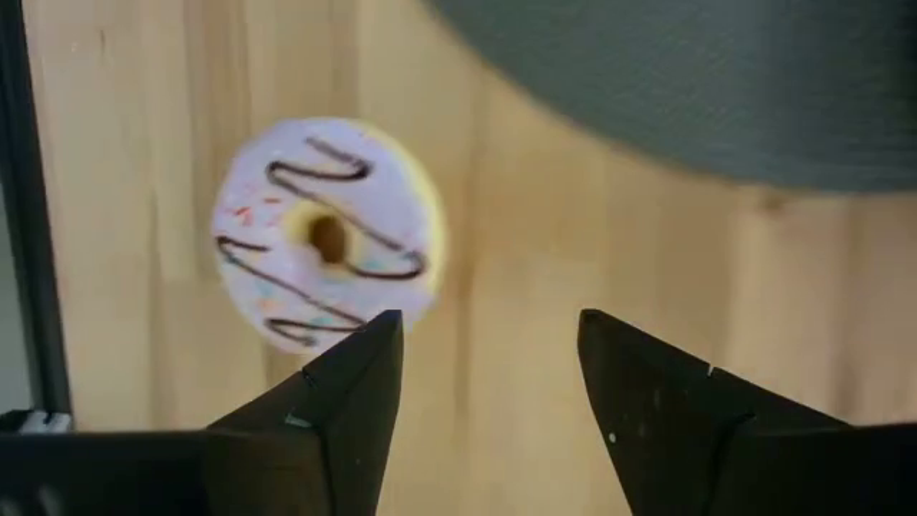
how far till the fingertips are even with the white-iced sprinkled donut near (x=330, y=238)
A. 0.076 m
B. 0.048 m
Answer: A
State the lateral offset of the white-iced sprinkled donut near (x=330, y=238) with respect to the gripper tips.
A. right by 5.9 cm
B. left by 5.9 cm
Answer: B
